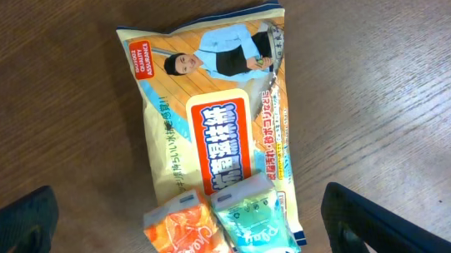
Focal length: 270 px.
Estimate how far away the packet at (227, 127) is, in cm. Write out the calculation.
True size ≈ 11.8 cm
Edge pixels: (146, 135), (288, 122)
Apparent size = √((288 - 146)² + (135 - 122)²) = 143 px
Distance = focal length · true size / apparent size = 270 · 11.8 / 143 = 22.3 cm
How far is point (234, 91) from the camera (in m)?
0.210
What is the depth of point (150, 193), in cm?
26.0
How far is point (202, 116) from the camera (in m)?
0.215
